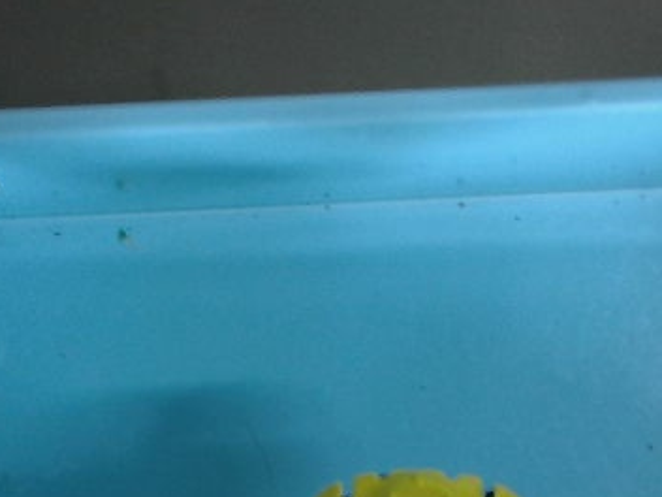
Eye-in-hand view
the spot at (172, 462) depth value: 21 centimeters
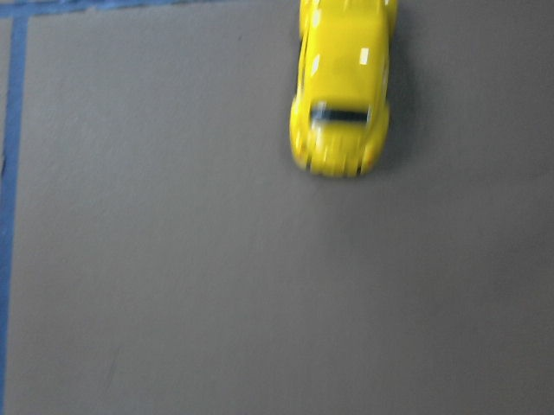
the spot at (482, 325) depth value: 19 centimeters
